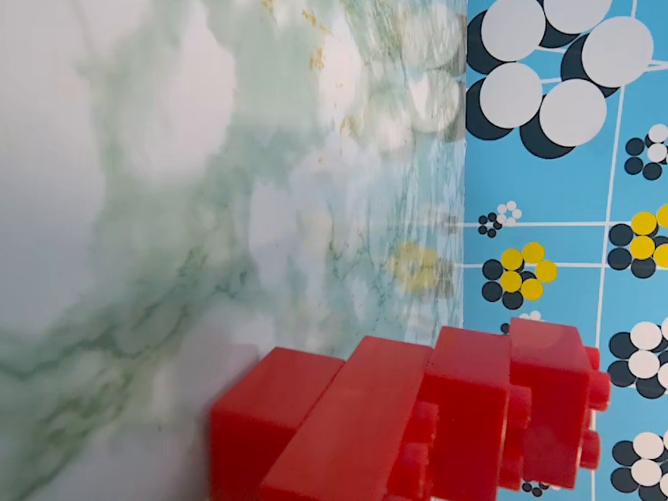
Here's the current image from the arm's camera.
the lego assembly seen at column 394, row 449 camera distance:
3.7 inches
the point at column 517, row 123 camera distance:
27.0 inches
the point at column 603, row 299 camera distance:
26.8 inches
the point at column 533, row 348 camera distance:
5.5 inches
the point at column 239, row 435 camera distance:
4.1 inches
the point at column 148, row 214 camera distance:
3.5 inches
